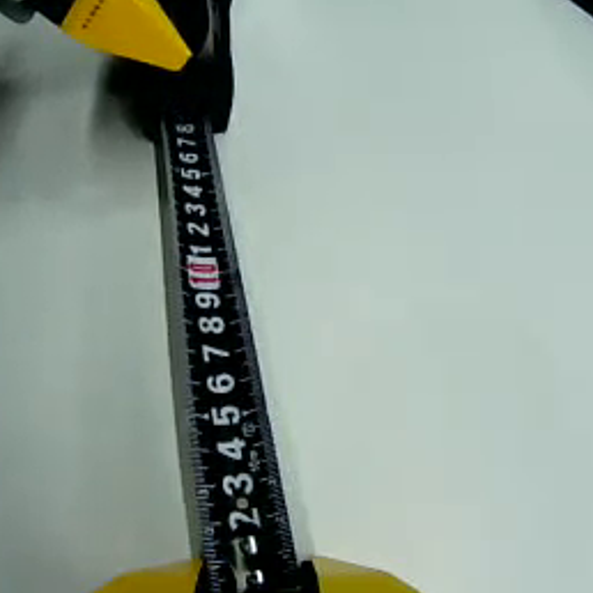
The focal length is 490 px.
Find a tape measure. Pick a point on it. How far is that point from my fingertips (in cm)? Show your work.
Where the fingertips would meet: pixel (256, 552), depth ≈ 12.5 cm
Tape measure: pixel (247, 543), depth ≈ 11.6 cm
Ahead = object depth - fingertip depth = 11.6 - 12.5 = -0.9 cm
Right of the fingertips ≈ -0.3 cm
Down from the fingertips ≈ -0.7 cm
Total distance = sqrt(ahead^2 + right^2 + down^2) = sqrt((-0.9)^2 + (-0.3)^2 + (-0.7)^2) = 1.2 cm
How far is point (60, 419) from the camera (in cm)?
14.7
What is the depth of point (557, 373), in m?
0.151
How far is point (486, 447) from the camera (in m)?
0.140
